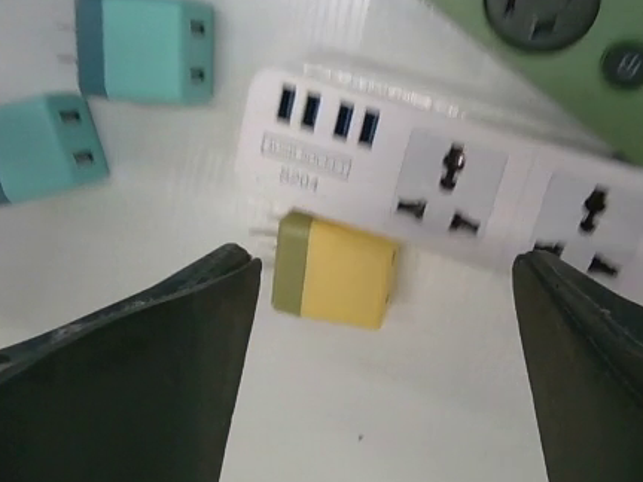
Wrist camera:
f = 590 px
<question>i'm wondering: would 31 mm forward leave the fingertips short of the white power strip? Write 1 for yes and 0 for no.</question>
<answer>1</answer>
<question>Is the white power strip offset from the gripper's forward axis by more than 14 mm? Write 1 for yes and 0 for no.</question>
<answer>1</answer>
